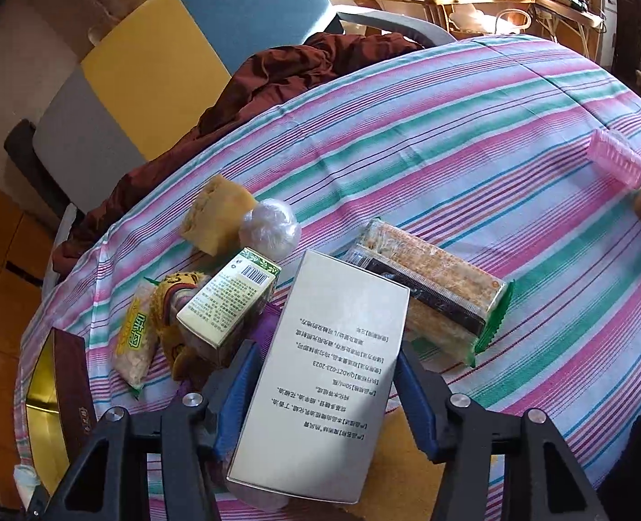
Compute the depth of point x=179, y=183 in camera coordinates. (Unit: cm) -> approximately 33.4 centimeters
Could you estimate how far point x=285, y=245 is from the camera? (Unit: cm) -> approximately 18.4 centimeters
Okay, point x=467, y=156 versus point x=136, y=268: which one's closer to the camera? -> point x=467, y=156
